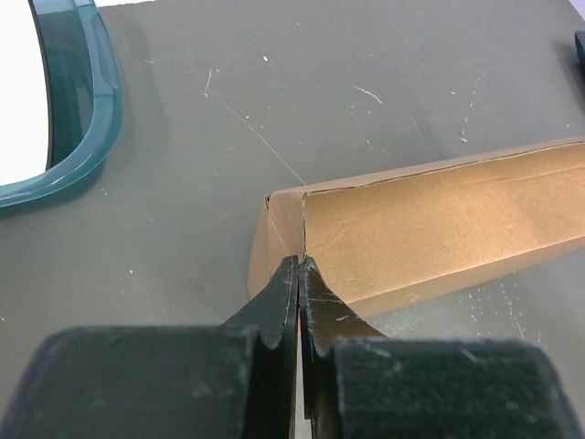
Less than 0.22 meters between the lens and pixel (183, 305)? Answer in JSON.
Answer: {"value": false}
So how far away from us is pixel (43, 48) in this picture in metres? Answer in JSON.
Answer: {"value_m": 0.331}
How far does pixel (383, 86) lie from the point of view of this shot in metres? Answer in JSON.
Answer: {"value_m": 0.457}
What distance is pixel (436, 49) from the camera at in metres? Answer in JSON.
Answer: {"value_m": 0.498}
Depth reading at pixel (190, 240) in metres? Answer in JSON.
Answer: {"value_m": 0.347}
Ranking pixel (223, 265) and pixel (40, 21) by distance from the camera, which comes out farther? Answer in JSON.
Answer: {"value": "pixel (40, 21)"}
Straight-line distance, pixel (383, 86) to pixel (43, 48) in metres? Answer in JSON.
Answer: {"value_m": 0.371}
